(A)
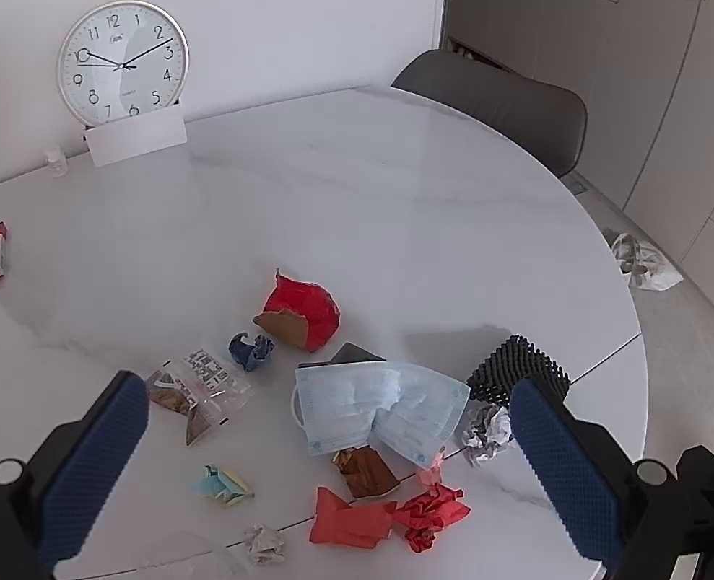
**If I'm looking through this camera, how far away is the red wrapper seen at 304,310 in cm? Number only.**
49.0

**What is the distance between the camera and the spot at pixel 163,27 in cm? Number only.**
64.3

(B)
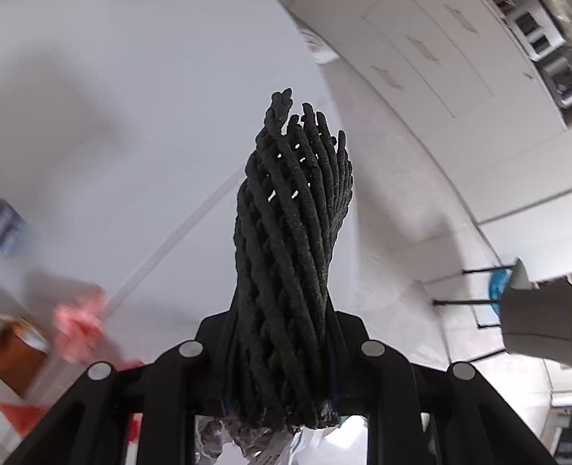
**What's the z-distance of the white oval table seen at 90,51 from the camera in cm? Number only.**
21.7

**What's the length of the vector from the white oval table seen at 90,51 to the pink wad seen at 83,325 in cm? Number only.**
26.1

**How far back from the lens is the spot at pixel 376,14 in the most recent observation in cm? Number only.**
126.4

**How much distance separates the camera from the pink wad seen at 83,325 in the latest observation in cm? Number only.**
16.6

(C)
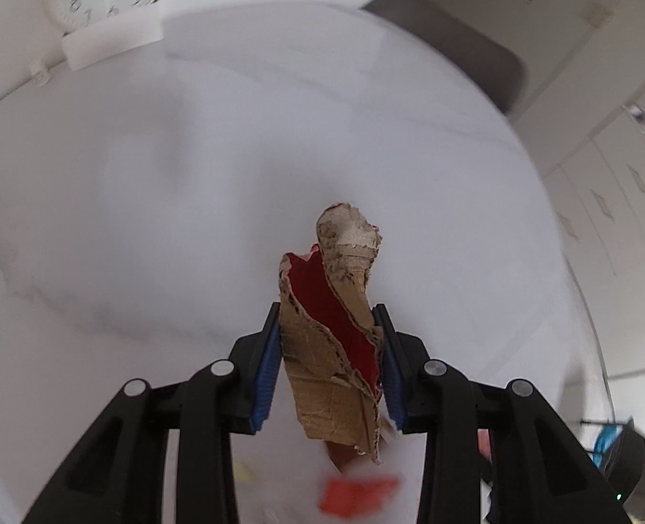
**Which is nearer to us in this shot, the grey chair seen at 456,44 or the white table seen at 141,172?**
white table

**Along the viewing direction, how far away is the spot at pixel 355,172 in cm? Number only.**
36.7

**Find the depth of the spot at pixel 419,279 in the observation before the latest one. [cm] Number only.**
142.3

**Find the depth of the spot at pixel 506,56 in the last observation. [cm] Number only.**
49.1

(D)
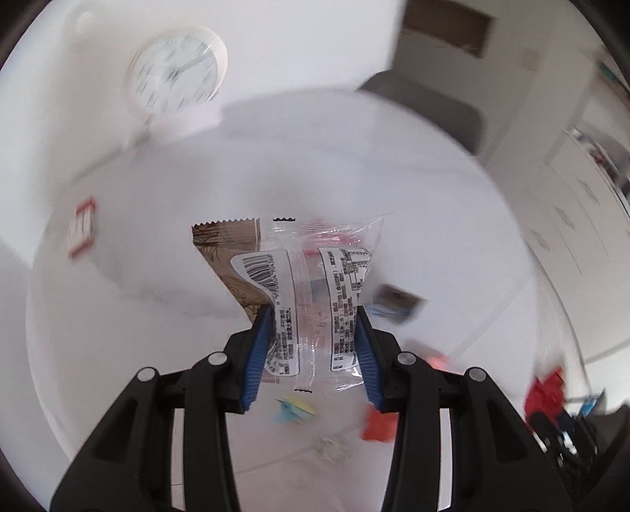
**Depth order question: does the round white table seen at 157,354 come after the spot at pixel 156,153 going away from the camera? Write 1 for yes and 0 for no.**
0

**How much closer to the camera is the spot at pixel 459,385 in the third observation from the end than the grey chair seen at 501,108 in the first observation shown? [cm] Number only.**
83.4

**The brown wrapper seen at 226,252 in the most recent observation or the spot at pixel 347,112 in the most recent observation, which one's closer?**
brown wrapper seen at 226,252 in the most recent observation

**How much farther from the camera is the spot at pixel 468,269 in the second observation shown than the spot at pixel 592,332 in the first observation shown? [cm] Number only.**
117.1

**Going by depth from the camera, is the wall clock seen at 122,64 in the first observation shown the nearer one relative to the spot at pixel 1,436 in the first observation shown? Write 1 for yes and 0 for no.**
0

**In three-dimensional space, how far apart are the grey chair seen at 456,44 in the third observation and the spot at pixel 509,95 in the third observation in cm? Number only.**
18.2

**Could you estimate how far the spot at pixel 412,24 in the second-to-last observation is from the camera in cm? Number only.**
52.7

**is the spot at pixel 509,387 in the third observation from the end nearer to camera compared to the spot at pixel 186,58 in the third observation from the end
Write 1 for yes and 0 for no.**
0

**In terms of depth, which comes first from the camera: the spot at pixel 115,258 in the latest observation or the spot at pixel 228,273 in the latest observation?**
spot at pixel 228,273 in the latest observation

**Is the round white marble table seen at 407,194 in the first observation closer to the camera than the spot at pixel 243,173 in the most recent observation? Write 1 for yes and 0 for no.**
0

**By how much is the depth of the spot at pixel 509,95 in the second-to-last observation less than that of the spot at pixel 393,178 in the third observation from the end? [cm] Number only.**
100.1

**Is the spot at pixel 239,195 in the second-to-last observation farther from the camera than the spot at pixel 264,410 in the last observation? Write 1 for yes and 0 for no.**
1

